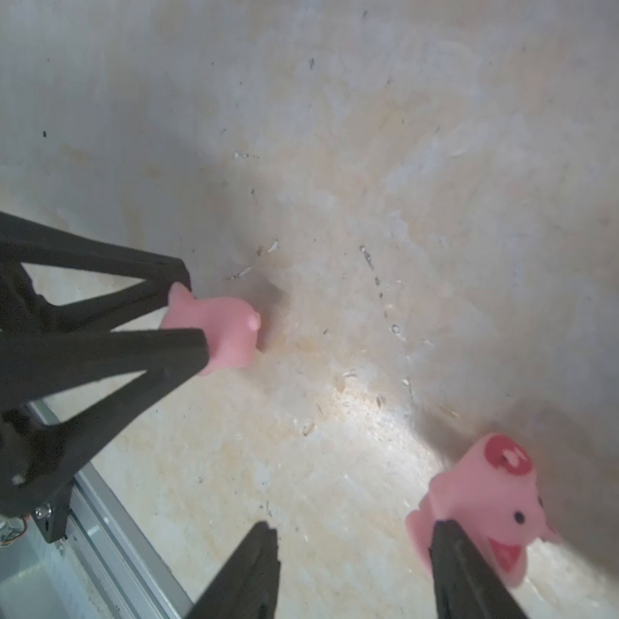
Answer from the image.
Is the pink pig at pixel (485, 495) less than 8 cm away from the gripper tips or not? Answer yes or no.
yes

